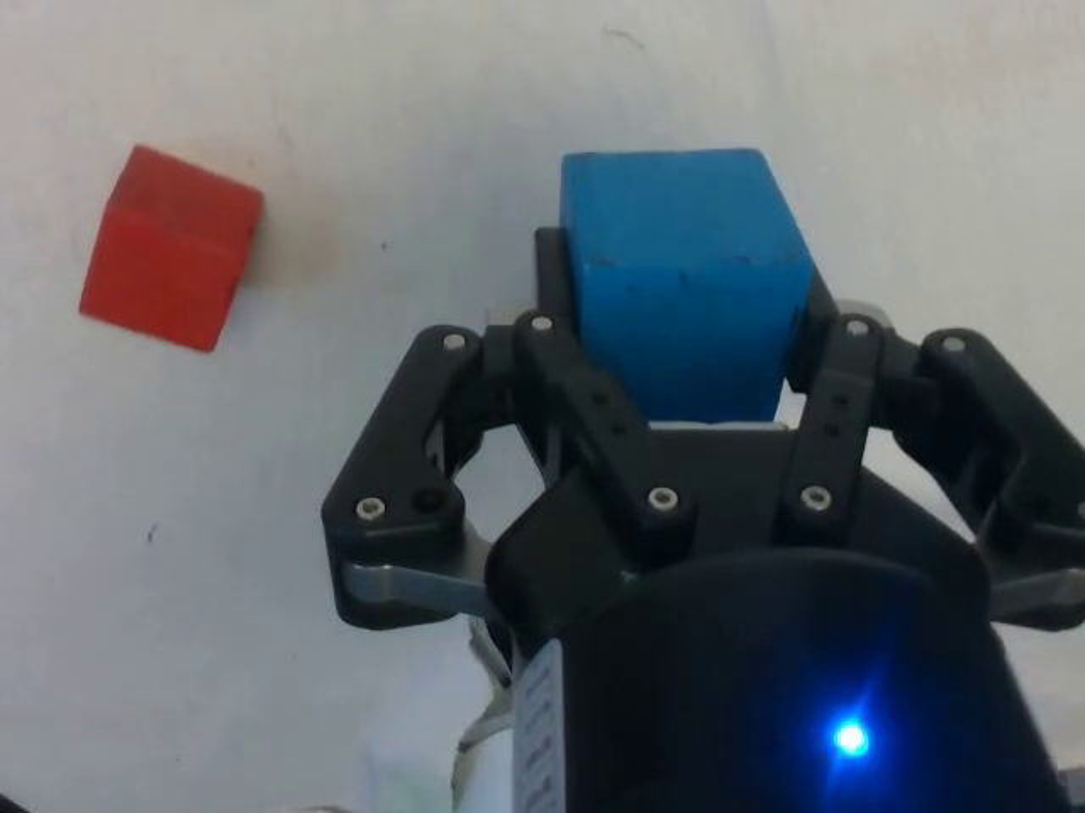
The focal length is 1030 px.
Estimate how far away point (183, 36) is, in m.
0.36
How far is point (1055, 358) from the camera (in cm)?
49.1
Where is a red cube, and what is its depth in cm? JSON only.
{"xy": [178, 224], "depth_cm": 36.4}
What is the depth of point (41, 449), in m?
0.48
